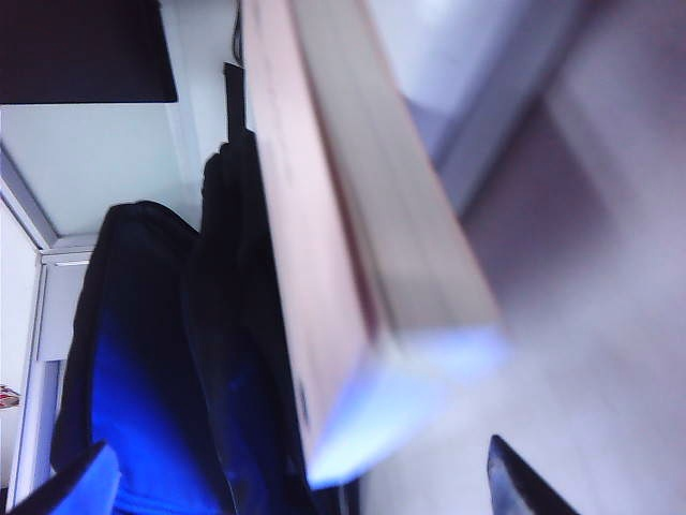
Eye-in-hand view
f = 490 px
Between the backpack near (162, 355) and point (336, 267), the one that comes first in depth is point (336, 267).
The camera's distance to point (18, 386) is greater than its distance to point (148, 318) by 1283 millimetres.
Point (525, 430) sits 178 millimetres from the camera.
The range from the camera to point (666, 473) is 120 millimetres.
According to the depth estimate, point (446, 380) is 92 millimetres from the camera.
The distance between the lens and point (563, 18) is 136 millimetres.
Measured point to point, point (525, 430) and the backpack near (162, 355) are 362 millimetres apart.
